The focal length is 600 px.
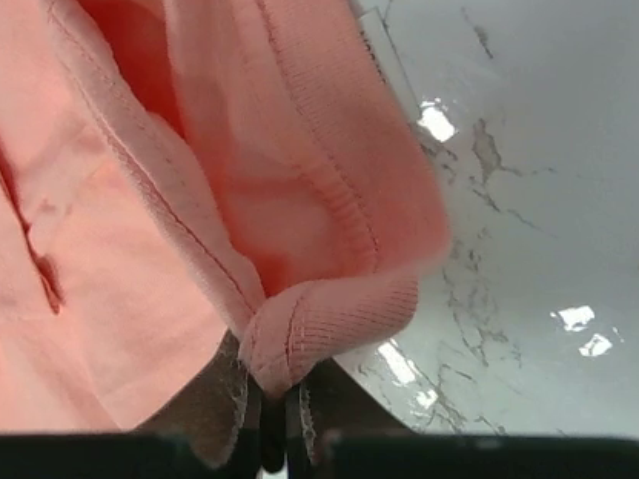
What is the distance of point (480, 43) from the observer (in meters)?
0.116

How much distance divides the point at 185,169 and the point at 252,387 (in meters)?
0.069

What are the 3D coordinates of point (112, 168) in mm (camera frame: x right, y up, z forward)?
(-61, 21, 172)

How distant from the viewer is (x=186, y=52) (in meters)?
0.139

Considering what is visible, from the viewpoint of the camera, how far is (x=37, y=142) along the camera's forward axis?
185 millimetres

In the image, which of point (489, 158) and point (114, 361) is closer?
point (489, 158)

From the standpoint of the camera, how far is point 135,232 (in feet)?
0.598

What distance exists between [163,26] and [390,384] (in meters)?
0.110

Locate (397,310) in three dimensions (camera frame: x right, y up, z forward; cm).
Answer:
(1.5, -1.4, 12.2)

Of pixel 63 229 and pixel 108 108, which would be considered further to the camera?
pixel 63 229

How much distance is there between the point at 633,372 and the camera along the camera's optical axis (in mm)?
130

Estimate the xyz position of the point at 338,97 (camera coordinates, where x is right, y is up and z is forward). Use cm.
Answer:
(0.4, 3.1, 13.4)

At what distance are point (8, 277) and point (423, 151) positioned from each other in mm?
172

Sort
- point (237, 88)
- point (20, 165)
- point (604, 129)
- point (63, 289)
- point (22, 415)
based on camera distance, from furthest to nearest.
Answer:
point (22, 415), point (63, 289), point (20, 165), point (237, 88), point (604, 129)

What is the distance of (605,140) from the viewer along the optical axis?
0.369ft

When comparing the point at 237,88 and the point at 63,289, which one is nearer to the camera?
the point at 237,88

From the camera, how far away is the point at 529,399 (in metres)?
0.146

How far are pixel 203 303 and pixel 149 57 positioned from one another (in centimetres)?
7.3

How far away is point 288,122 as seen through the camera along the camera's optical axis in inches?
5.52

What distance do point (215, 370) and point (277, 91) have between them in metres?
0.068

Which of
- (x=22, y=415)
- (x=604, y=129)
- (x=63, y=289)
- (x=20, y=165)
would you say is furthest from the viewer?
(x=22, y=415)

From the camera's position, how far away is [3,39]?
0.164 metres

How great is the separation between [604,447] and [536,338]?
0.108 m
